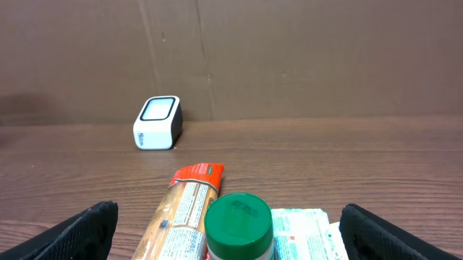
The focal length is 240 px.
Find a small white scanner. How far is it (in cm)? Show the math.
Pixel: (158, 123)
Opposite edges: (134, 122), (182, 122)
Apparent size = 182 − 134 = 48 px
Actual size ≈ 10.9 cm
Distance = focal length × actual size / apparent size = 240 × 10.9 / 48 = 54.5 cm
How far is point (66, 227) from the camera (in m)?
0.069
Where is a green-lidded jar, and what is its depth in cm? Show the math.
Pixel: (239, 224)
Opposite edges: (205, 226), (272, 226)
Apparent size = 272 − 205 = 67 px
Actual size ≈ 6.1 cm
Distance = focal length × actual size / apparent size = 240 × 6.1 / 67 = 21.9 cm
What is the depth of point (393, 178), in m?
0.366
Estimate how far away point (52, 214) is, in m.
0.371
